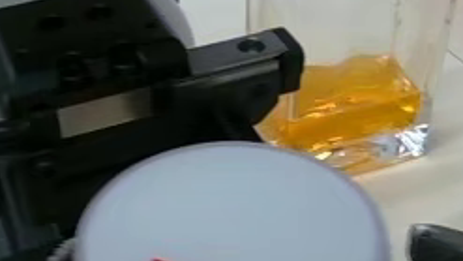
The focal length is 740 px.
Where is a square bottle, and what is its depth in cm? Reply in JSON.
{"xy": [358, 40], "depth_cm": 34.6}
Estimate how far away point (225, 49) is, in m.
0.156
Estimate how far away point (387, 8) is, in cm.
33.8
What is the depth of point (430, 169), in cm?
39.3
